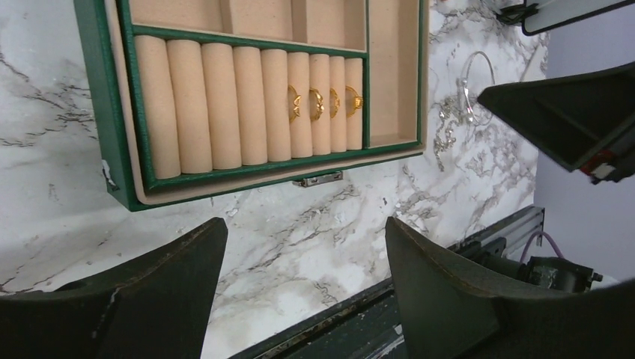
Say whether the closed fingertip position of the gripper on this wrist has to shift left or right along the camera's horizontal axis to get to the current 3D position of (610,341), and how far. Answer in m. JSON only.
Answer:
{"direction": "right", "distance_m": 0.043}

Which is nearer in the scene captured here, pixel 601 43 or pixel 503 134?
pixel 503 134

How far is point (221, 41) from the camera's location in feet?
0.510

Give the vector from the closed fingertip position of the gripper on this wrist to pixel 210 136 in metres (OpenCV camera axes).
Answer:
(-0.049, -0.043, 0.015)

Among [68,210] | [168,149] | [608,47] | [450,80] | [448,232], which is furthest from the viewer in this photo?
[608,47]

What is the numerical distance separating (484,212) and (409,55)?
1.196ft

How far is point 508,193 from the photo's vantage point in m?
0.596

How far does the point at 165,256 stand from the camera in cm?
9.5

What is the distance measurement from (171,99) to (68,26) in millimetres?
74

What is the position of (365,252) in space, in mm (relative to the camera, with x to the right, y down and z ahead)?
(47, 73, 341)

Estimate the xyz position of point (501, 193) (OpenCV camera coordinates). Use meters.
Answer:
(0.320, 0.018, 0.570)

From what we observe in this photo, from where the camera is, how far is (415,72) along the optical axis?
26.5 centimetres

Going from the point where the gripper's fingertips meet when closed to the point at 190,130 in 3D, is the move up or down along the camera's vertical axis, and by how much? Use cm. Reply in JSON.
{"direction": "up", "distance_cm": 4.4}

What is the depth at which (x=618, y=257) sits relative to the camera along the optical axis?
641 mm

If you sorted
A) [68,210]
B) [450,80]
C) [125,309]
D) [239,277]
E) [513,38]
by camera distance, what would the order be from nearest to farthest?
1. [125,309]
2. [68,210]
3. [239,277]
4. [450,80]
5. [513,38]

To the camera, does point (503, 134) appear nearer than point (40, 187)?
No

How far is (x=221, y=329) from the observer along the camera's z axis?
24.1cm

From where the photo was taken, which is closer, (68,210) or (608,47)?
(68,210)

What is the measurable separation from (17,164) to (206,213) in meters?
0.100

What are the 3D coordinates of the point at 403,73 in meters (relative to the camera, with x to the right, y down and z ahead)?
(0.069, -0.092, 0.269)

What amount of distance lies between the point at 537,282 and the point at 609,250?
0.344 metres

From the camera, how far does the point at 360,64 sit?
0.221 metres

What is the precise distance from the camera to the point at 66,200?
6.70 inches

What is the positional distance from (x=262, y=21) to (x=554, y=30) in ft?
2.382

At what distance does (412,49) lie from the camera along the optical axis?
0.262m

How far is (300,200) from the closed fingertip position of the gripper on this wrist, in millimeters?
126

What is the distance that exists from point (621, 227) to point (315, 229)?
2.256ft
